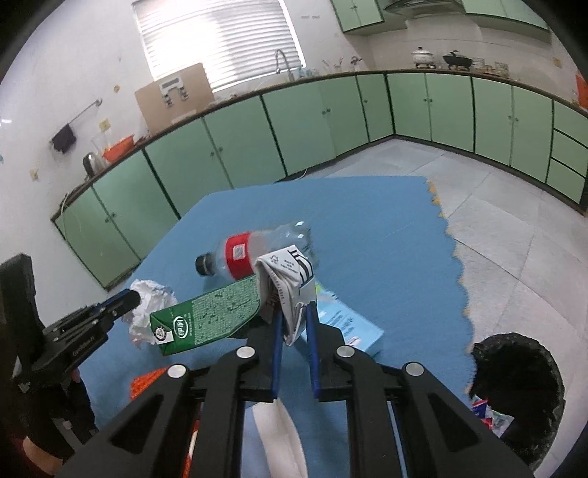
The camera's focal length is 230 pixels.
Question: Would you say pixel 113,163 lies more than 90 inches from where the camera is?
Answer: no

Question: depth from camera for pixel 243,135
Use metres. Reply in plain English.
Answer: The range from the camera to pixel 243,135 is 1.395 metres.

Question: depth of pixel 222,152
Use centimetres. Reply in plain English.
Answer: The camera is separated from pixel 222,152 by 138.4 centimetres.

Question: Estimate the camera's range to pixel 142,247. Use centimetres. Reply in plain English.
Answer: Pixel 142,247 is at a depth of 138.0 centimetres.

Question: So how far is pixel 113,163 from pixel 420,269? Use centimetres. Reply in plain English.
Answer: The direct distance between pixel 113,163 and pixel 420,269 works out to 163.4 centimetres.

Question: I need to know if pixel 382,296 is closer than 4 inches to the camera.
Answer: no

